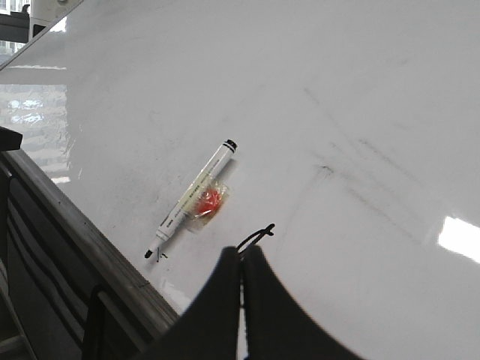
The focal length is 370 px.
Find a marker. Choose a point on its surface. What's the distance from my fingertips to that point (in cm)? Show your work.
Where the fingertips would meet: pixel (245, 271), depth ~ 11.7 cm
Marker: pixel (223, 153), depth ~ 40.2 cm
Ahead = object depth - fingertip depth = 40.2 - 11.7 = 28.5 cm
Right of the fingertips ~ -2.2 cm
Down from the fingertips ~ -5.3 cm
Total distance = sqrt(ahead**2 + right**2 + down**2) = sqrt(28.5**2 + (-2.2)**2 + (-5.3)**2) = 29.1 cm
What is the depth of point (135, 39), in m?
0.632
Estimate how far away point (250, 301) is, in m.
0.081
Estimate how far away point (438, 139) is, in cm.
31.2
